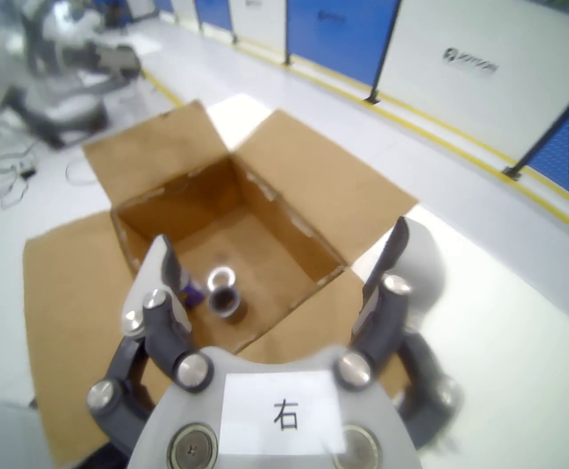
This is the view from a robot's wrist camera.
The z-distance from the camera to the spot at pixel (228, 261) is 45 cm.
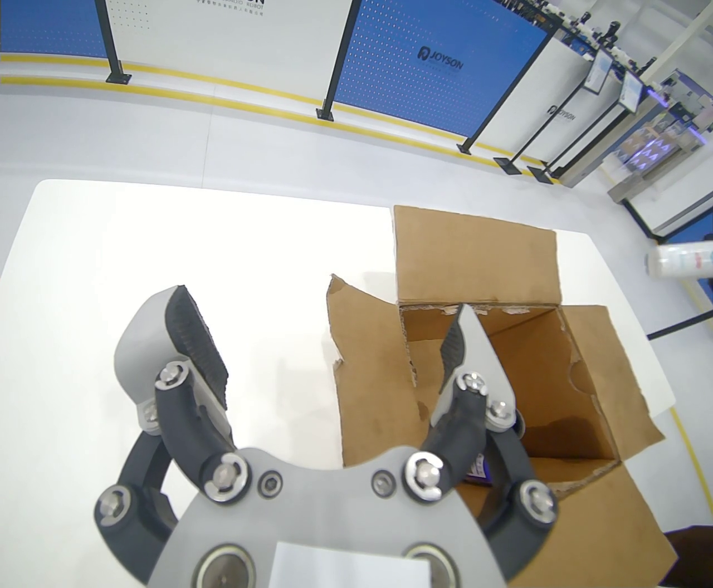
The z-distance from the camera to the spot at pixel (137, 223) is 42 cm.
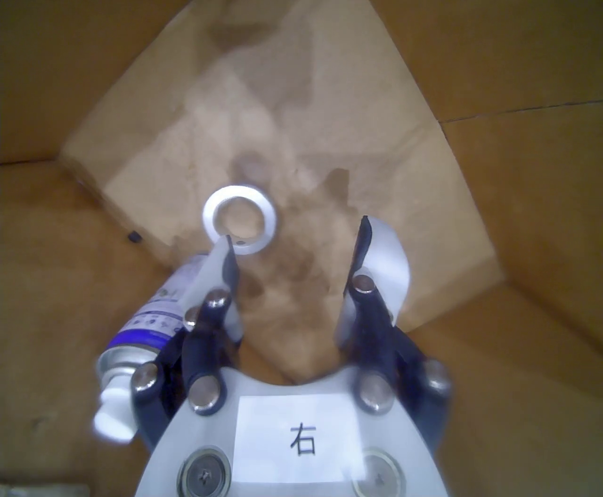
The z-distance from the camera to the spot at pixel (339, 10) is 12 cm.
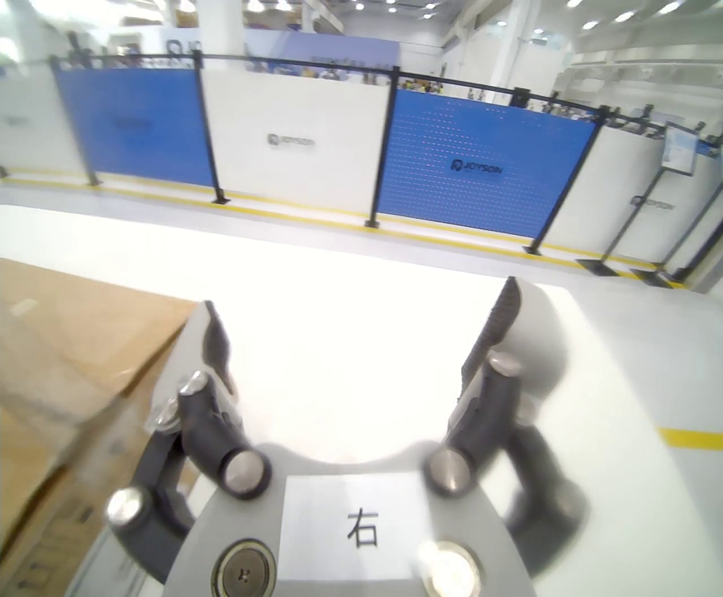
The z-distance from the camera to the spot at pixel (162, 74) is 202 cm.
